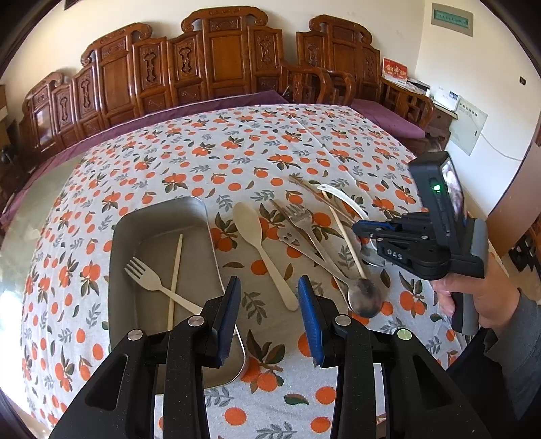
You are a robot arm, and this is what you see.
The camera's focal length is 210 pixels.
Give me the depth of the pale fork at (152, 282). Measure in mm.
211 mm.

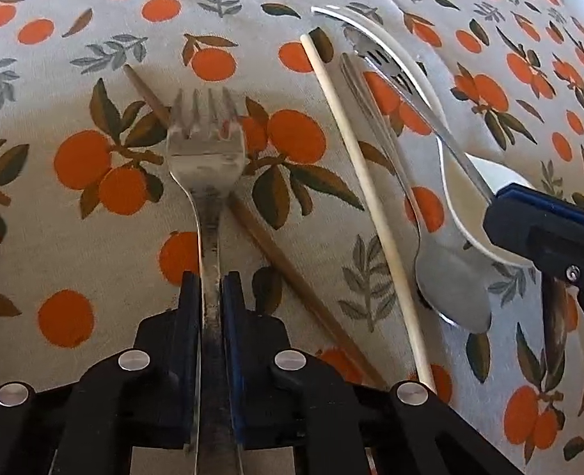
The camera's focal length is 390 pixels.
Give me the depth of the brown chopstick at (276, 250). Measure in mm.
144 mm.

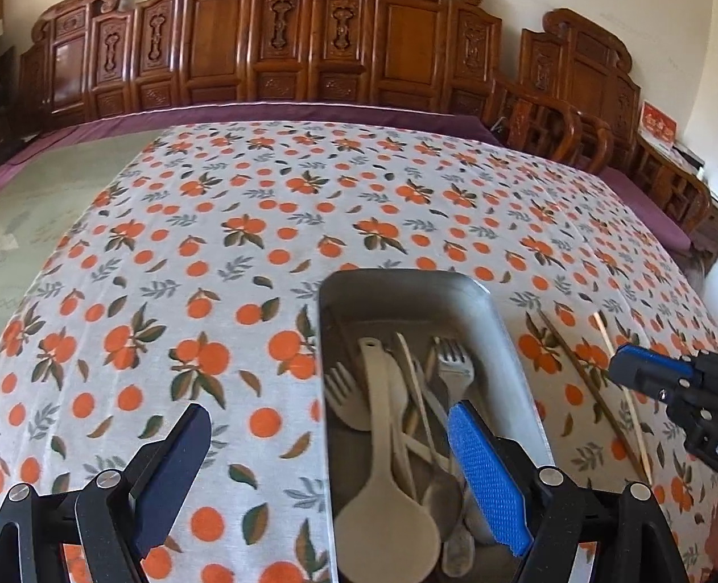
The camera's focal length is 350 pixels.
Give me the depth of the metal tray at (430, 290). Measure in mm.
254 mm.

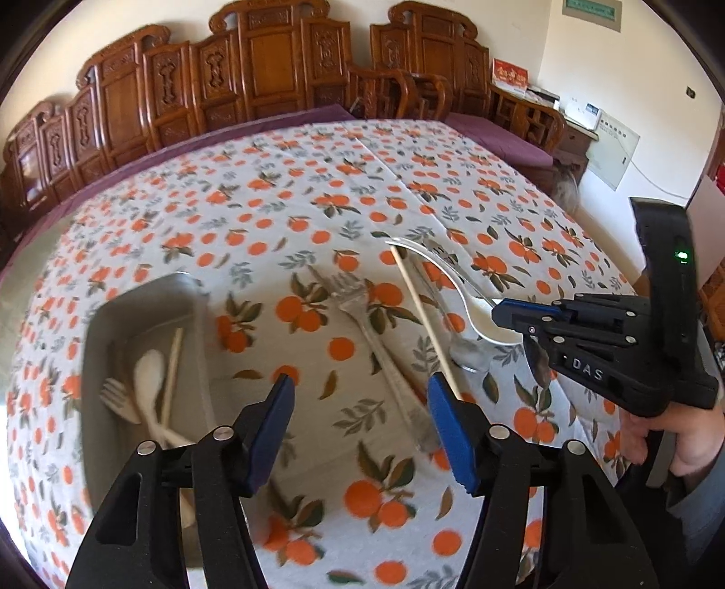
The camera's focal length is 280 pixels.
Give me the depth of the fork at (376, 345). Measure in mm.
221 mm.

